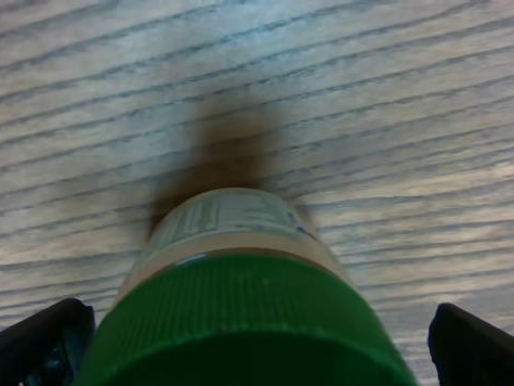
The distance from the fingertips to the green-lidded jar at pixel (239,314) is 45 millimeters.
